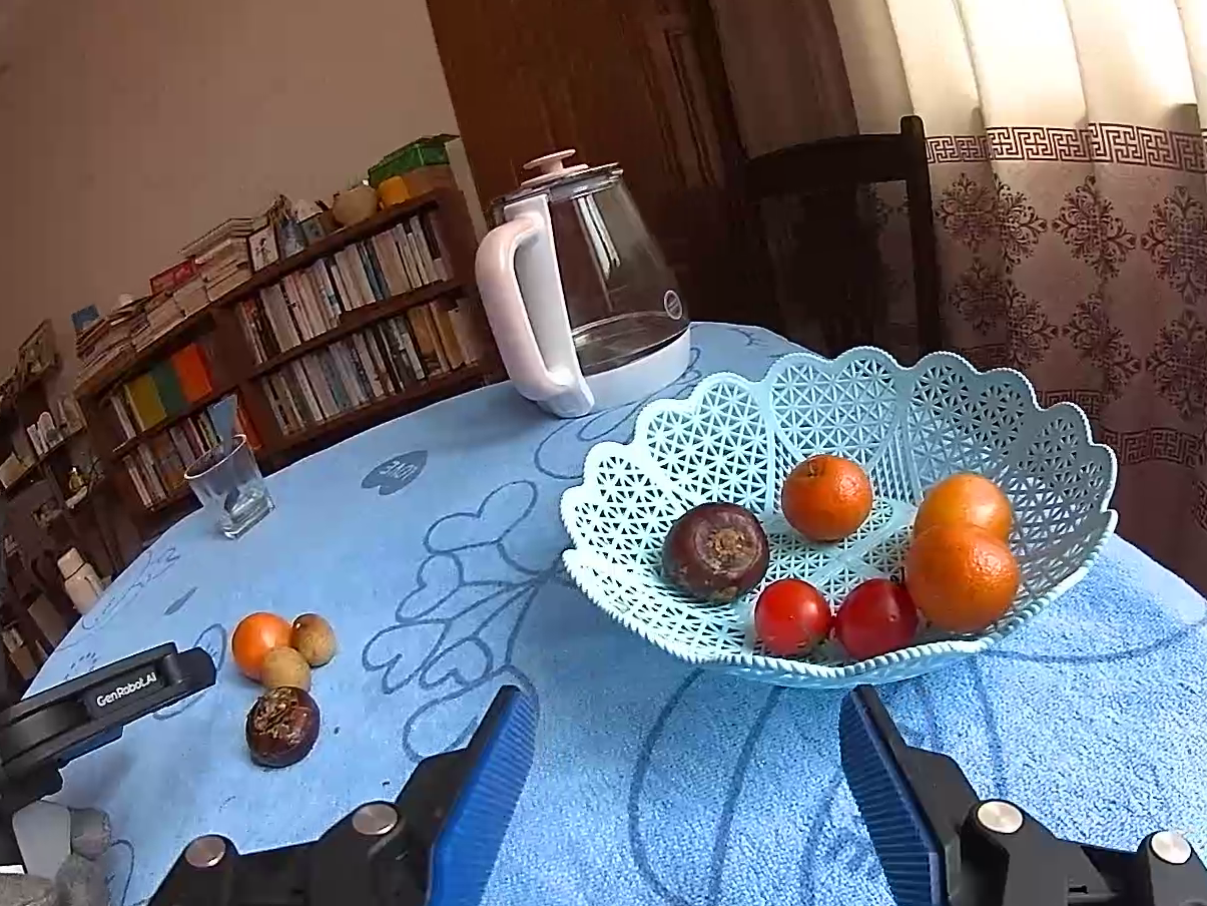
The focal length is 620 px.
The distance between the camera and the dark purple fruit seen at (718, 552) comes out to 24 cm.
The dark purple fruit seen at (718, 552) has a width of 4 cm.
